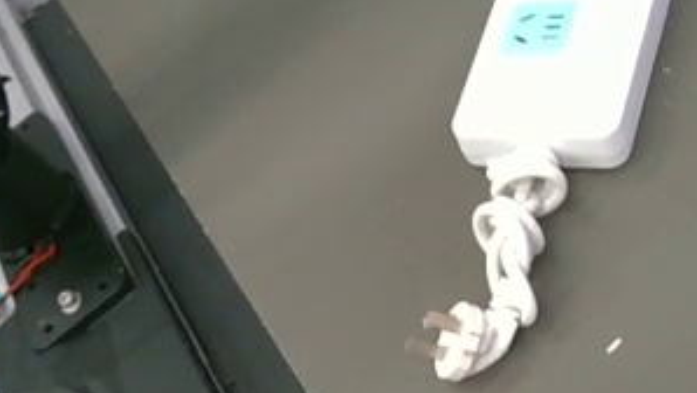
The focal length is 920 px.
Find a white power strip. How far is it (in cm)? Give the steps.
Pixel: (557, 83)
Endpoints: (480, 46), (645, 89)
Size in the image = √((645 - 480)² + (89 - 46)²) = 171 px
Physical size ≈ 8.2 cm
Distance = focal length · physical size / size in the image = 920 · 8.2 / 171 = 44.1 cm
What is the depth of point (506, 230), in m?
0.389
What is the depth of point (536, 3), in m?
0.439
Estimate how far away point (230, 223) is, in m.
0.512
